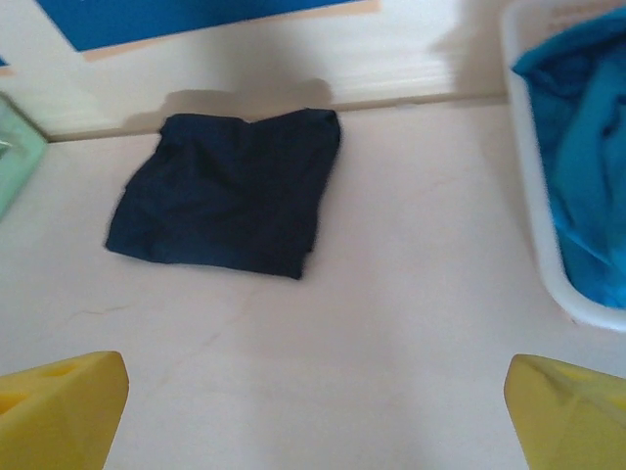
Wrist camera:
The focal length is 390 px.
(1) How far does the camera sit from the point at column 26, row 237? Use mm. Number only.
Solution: 540
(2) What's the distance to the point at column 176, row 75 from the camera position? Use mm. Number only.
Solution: 530
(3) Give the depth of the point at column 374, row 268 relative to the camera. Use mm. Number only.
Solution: 384
